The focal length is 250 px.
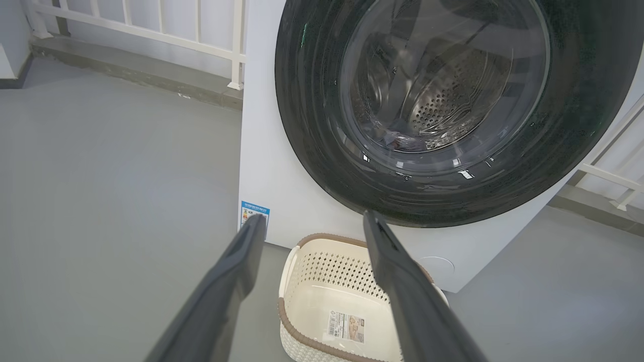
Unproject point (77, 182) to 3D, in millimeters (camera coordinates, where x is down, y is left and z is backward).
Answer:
(23, 632, -624)

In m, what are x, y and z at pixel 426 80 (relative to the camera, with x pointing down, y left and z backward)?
(-0.147, -0.167, -0.380)

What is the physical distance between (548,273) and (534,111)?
717mm

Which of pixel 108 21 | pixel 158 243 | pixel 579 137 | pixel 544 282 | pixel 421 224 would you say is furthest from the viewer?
pixel 108 21

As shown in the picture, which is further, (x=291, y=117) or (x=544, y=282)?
(x=544, y=282)

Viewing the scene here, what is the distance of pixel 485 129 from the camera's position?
401mm

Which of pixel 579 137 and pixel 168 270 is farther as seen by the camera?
pixel 168 270

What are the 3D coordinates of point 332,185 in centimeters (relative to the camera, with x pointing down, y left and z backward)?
(2.0, -2.3, -43.5)

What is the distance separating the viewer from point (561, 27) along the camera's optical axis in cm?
27.5

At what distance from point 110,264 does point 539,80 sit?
81.4 cm

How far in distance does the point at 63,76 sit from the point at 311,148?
137.1 cm

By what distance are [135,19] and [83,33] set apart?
1.180ft

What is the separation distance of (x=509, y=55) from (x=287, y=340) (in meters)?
0.525

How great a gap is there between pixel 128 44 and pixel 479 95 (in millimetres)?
1454

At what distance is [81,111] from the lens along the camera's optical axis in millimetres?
868

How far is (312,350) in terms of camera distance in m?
0.341

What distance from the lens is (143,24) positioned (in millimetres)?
1025

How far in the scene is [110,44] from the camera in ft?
3.724

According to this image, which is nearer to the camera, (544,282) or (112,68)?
(544,282)

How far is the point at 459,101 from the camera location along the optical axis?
38.8cm

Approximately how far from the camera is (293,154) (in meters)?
0.442

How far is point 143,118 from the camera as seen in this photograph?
0.935 meters

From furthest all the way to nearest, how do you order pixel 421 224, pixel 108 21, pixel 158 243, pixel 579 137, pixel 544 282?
1. pixel 108 21
2. pixel 544 282
3. pixel 158 243
4. pixel 421 224
5. pixel 579 137
